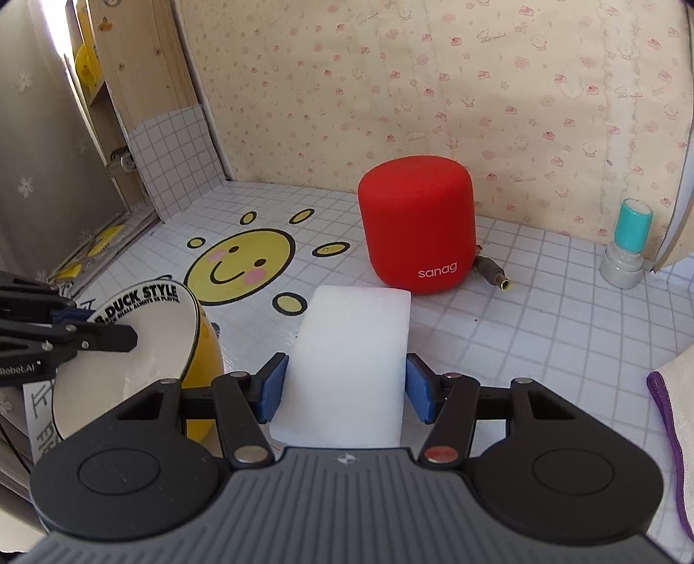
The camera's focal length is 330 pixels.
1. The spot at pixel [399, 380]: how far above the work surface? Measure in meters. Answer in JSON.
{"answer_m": 0.045}
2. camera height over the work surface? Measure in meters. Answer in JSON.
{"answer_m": 0.160}
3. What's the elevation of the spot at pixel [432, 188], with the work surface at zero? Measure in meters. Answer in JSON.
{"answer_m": 0.078}
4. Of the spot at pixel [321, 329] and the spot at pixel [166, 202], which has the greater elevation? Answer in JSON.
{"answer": "spot at pixel [321, 329]"}
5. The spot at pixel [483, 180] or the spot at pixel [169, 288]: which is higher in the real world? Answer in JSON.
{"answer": "spot at pixel [169, 288]"}
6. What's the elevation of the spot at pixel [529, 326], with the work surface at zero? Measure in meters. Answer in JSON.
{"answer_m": 0.000}
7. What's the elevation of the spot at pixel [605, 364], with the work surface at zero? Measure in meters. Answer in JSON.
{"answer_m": 0.000}
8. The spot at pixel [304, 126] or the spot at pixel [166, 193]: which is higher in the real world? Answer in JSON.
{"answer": "spot at pixel [304, 126]"}
